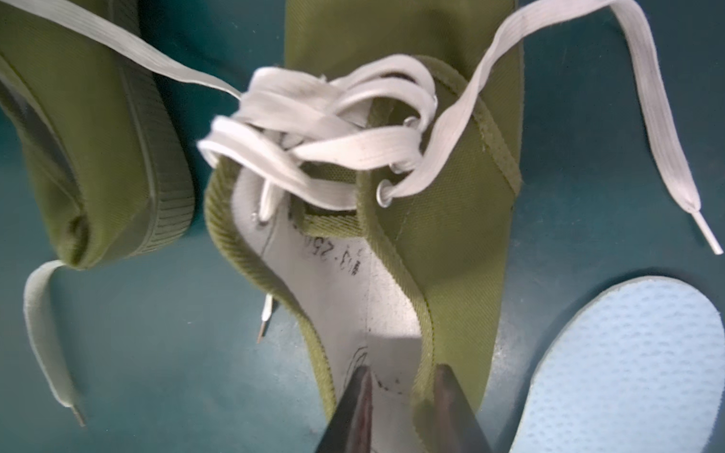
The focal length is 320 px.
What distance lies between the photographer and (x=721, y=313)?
0.468 ft

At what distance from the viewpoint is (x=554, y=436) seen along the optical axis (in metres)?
0.178

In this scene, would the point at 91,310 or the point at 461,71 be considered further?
the point at 91,310

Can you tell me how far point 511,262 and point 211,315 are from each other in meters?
0.204

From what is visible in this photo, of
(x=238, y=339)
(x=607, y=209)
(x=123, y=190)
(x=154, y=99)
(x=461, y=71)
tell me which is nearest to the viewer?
(x=461, y=71)

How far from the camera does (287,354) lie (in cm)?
22.7

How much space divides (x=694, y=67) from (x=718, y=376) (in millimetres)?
140

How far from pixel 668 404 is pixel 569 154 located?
13.1 cm

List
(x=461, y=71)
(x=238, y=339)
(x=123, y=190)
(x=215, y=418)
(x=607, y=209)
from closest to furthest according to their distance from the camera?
1. (x=461, y=71)
2. (x=607, y=209)
3. (x=123, y=190)
4. (x=238, y=339)
5. (x=215, y=418)

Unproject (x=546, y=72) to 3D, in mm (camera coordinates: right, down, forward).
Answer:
(91, -71, 147)

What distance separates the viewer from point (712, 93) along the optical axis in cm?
12.8

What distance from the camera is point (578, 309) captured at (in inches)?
6.42

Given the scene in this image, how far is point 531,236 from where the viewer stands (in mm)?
163

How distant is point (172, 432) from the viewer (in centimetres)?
27.5

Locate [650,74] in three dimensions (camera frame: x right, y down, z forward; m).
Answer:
(0.132, -0.065, 0.132)

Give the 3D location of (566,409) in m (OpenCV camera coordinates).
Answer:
(0.113, 0.094, 0.173)

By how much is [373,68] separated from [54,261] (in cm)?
30.9

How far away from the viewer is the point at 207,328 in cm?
24.5

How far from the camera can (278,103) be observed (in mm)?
90

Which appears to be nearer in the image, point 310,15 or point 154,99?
point 310,15

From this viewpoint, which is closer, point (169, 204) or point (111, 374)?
point (169, 204)

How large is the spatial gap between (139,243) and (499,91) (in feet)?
0.674

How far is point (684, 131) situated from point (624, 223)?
46 mm
